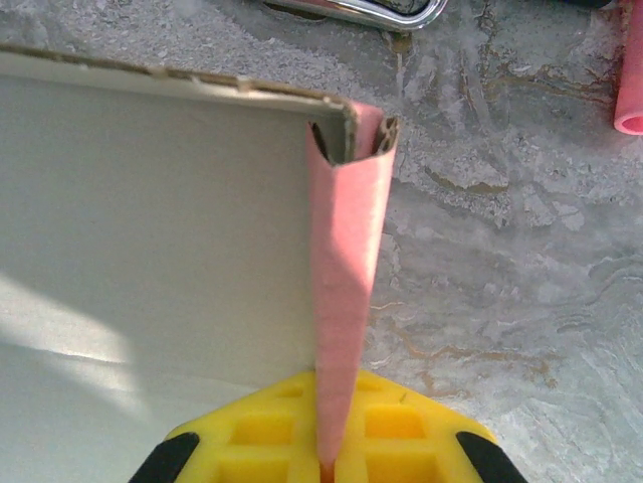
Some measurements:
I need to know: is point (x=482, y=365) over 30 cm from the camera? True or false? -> false
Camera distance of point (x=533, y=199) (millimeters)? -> 179 mm
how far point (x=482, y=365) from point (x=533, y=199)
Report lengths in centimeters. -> 7.9 cm
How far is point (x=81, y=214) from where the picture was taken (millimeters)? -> 88 mm
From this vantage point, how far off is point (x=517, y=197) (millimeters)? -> 178 mm
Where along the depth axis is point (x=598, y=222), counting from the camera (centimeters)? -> 18.2 cm
